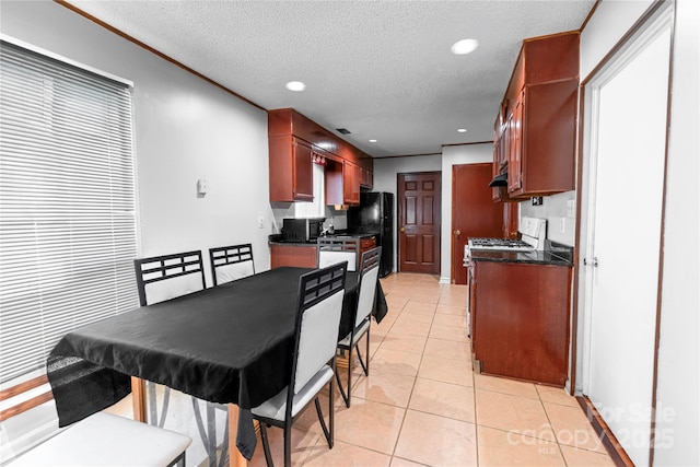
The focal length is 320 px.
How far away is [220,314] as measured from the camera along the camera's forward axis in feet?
5.24

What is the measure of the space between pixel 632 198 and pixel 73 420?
2727 mm

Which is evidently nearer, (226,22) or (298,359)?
(298,359)

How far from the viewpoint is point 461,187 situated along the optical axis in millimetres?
5344

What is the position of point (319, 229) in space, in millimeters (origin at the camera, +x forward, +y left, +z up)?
(4289, 405, 59)

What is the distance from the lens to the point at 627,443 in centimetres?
157

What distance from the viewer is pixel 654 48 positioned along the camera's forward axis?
1397mm

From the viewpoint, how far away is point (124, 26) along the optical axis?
6.70ft

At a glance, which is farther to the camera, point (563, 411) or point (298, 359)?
point (563, 411)

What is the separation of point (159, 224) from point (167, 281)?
2.06 feet

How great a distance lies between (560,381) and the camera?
2.20 metres

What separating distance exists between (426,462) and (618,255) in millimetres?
1457

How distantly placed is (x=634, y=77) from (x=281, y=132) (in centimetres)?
302

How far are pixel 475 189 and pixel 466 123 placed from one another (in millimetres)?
1534

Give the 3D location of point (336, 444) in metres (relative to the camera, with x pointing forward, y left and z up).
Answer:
(1.69, 0.07, -1.12)

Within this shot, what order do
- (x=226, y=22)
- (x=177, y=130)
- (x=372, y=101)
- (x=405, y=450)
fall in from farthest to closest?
(x=372, y=101) → (x=177, y=130) → (x=226, y=22) → (x=405, y=450)

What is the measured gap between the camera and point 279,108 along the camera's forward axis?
3.57m

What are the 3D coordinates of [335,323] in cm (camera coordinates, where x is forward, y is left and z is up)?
(159, 7, -45)

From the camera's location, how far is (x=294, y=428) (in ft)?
6.00

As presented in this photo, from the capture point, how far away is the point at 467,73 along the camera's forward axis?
267 cm

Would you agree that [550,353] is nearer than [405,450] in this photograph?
No

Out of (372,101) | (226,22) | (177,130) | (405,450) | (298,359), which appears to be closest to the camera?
(298,359)

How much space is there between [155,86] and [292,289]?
1.83 metres
